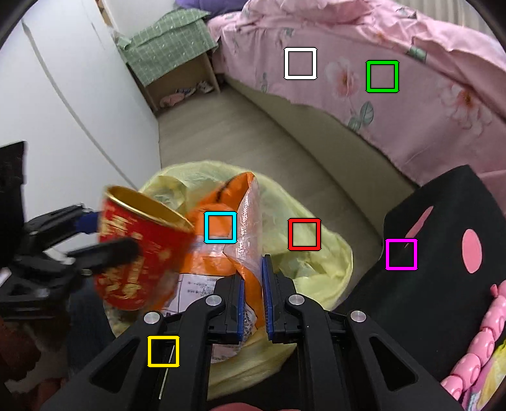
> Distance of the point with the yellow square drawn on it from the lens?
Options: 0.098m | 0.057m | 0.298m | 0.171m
0.057m
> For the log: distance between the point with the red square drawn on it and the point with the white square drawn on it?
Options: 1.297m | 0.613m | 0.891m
0.613m
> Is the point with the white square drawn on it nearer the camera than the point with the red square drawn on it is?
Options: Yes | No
No
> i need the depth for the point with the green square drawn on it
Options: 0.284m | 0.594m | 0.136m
0.284m
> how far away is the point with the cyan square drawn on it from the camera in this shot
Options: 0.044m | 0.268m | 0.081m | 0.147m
0.147m
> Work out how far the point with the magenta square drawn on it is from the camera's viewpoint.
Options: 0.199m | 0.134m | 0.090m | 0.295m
0.134m
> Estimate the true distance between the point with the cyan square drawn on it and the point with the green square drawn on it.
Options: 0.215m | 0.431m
0.431m
